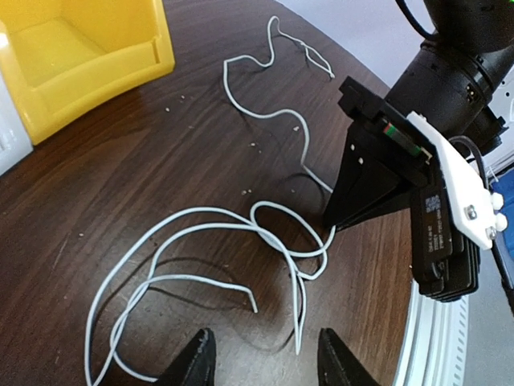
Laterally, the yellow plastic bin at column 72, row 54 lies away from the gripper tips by 17.0 cm left.
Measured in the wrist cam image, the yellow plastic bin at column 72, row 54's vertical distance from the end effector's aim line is 13.3 cm up.
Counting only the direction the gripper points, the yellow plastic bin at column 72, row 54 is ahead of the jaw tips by 14.5 cm.
